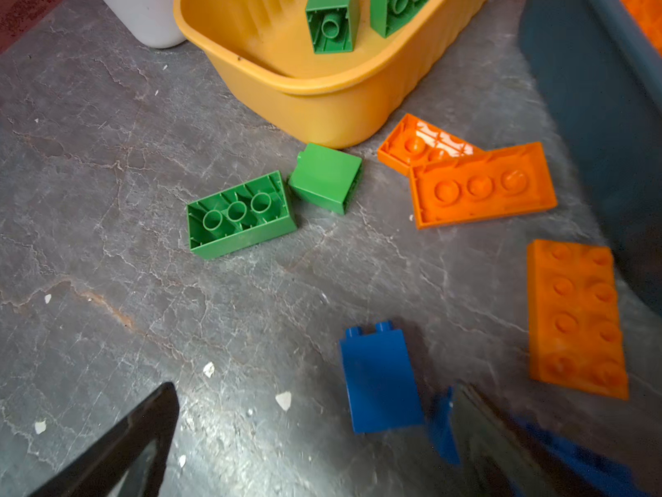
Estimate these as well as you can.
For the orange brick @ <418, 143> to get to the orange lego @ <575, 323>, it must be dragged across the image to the right.
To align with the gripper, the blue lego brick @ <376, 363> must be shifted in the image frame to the left.
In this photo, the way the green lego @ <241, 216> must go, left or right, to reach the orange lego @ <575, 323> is right.
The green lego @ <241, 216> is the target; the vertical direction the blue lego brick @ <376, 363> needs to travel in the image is up.
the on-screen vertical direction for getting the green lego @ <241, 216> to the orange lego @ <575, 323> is down
